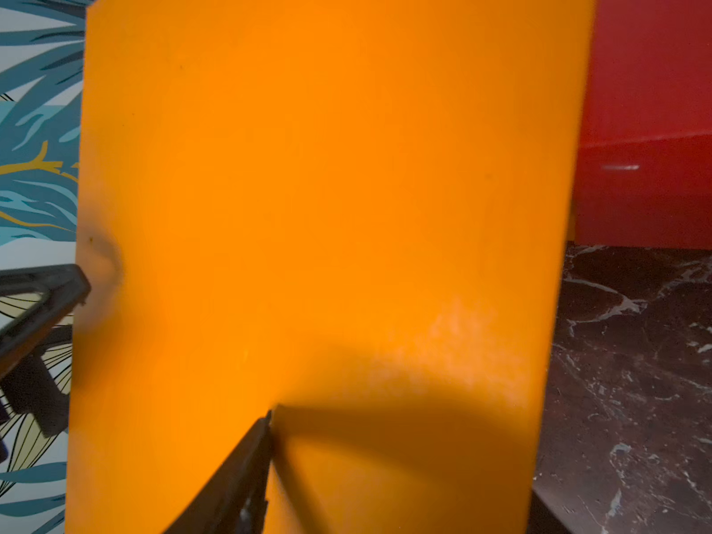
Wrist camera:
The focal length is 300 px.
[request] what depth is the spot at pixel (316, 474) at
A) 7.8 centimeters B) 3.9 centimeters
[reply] A)
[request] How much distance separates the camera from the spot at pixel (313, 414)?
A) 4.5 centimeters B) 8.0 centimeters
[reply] B)
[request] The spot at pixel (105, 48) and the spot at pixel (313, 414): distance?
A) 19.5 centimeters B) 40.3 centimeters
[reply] A)
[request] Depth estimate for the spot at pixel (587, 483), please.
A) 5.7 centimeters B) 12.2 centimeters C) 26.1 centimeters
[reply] C)
